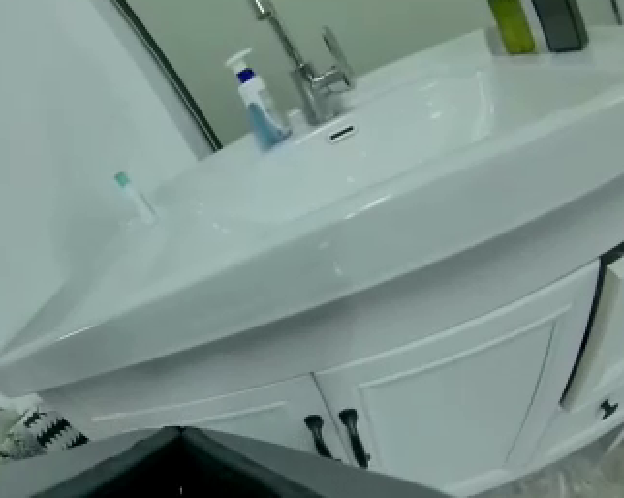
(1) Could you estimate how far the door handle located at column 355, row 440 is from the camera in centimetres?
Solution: It's about 28.1 centimetres away.
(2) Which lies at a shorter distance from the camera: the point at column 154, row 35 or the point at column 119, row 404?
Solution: That's the point at column 119, row 404.
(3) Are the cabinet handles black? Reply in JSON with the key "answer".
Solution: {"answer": "yes"}
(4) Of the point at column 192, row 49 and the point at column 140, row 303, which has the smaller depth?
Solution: The point at column 140, row 303 is nearer.
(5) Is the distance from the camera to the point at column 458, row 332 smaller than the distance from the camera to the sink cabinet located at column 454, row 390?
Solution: Yes.
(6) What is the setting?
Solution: It looks like a bathroom with a white sink.
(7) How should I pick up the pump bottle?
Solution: Grip its body upright, avoiding the pump.
